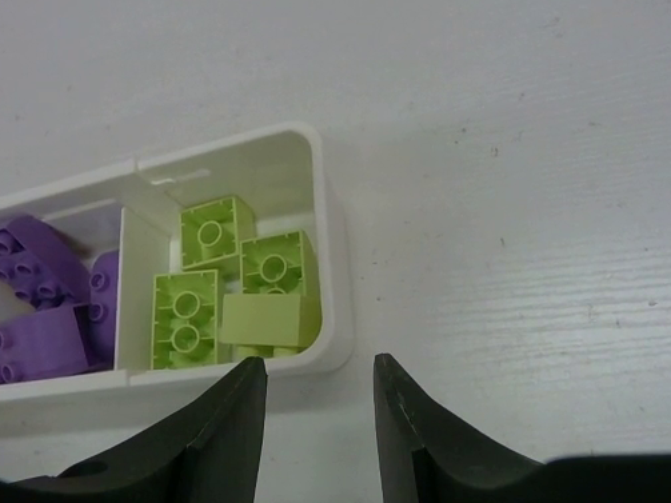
Move the lime-green brick at [215, 227], not the camera: which way, horizontally, gets it centred in the image?

right

Is the 2.9 inches opening of the gripper wide enough for the lime-green brick at [215, 227]?

Yes

